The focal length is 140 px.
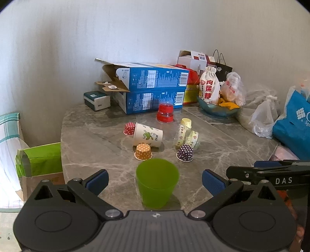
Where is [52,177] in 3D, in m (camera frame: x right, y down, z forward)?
(-0.337, 0.131, 0.379)

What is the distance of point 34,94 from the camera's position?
0.51 metres

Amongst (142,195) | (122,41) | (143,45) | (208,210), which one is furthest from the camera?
(143,45)

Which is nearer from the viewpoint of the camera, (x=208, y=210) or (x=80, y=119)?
(x=208, y=210)

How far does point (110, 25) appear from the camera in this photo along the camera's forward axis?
0.54 meters

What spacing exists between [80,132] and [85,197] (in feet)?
1.47

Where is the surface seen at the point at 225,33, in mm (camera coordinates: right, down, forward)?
(544, -802, 803)

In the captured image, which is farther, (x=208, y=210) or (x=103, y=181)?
(x=103, y=181)

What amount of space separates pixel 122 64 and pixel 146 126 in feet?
1.27

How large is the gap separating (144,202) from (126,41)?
74.6cm

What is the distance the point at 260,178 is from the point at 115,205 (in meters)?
0.25

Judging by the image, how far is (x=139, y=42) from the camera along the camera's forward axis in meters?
0.67

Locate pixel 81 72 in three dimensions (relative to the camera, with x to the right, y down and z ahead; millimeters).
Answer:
(-365, -323, 605)

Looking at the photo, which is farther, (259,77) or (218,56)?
(218,56)

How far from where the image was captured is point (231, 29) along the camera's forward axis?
0.74 metres

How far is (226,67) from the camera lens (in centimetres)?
88.0

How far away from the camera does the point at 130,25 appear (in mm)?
591

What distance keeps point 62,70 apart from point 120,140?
48.9 cm

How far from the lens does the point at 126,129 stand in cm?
46.4

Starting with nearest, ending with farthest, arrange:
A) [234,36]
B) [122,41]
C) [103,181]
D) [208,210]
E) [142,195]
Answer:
[208,210], [103,181], [142,195], [122,41], [234,36]

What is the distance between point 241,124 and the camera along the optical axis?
61.2cm

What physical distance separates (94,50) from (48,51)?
24.1cm

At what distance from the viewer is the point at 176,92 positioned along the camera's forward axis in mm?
656
